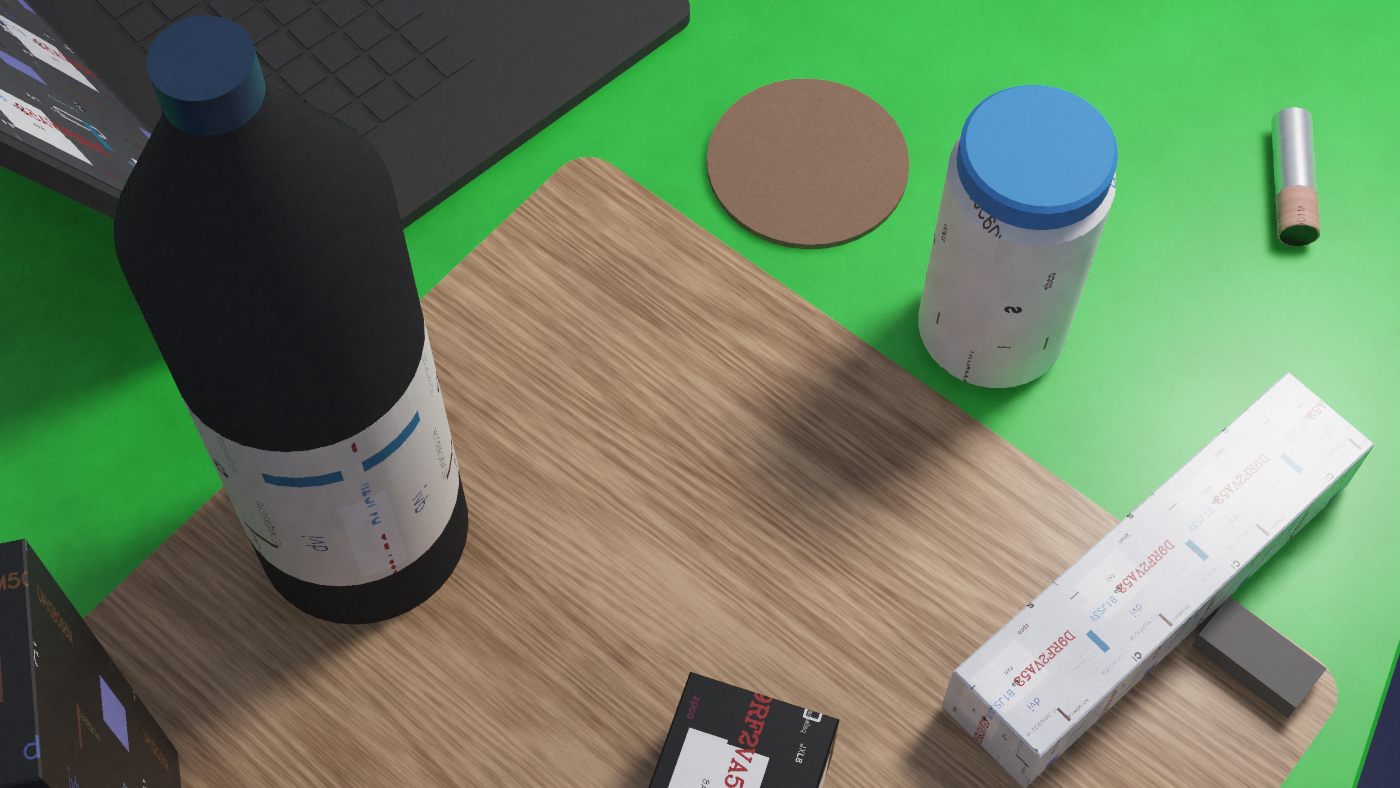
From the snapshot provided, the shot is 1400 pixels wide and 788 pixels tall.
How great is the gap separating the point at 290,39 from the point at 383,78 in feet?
0.169

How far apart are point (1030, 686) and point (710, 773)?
127 mm

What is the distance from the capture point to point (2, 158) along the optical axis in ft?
2.216

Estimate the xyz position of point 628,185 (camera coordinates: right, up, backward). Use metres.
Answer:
(-0.033, 0.096, -0.904)

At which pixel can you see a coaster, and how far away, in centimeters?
[808, 163], 90.6 centimeters

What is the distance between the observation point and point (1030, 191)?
2.417ft

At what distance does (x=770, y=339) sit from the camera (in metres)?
0.865

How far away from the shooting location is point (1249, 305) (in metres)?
0.875

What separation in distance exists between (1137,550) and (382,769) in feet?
1.013

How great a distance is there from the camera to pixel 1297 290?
0.879 metres

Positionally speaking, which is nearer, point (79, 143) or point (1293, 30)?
point (79, 143)

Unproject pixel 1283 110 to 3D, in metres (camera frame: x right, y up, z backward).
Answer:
(0.269, 0.131, -0.907)

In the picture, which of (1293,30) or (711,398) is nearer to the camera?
(711,398)

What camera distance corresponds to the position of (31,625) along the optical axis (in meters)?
0.582

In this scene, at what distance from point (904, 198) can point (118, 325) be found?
0.357 meters

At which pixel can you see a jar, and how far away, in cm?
(1016,234), 74.9 cm

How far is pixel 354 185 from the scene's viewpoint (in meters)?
0.600

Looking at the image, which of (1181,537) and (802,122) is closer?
(1181,537)

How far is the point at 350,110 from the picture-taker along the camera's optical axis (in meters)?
0.908
